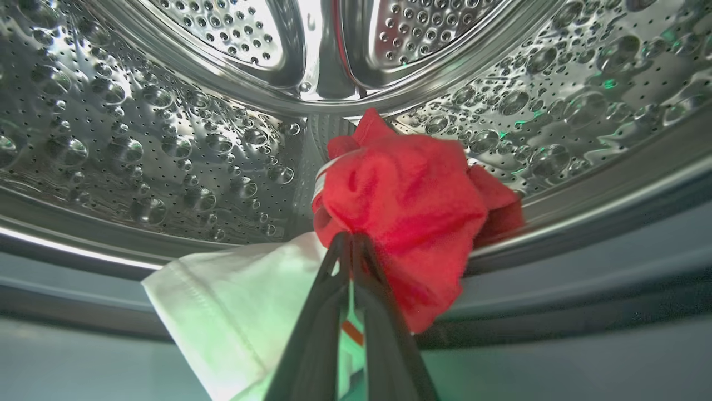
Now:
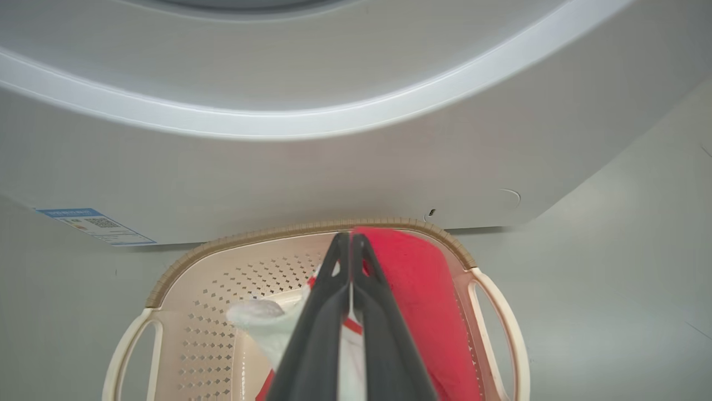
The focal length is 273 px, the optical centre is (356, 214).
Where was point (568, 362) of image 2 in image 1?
out of view
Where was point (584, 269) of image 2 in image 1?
out of view
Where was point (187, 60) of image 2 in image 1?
out of view
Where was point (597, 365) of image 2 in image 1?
out of view
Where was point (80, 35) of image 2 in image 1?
out of view
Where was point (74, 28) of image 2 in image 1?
out of view
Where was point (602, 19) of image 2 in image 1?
out of view
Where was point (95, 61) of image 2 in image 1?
out of view
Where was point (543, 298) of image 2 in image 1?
out of view
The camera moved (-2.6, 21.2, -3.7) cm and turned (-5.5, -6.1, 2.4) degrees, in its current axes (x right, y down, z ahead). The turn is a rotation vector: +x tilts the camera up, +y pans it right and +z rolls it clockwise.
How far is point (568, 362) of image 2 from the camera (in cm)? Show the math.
Match in image 1: out of view, so can't triangulate
Estimated depth ~ 35.6 cm
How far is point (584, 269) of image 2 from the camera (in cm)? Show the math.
Match in image 1: out of view, so can't triangulate
Estimated depth ~ 41.5 cm
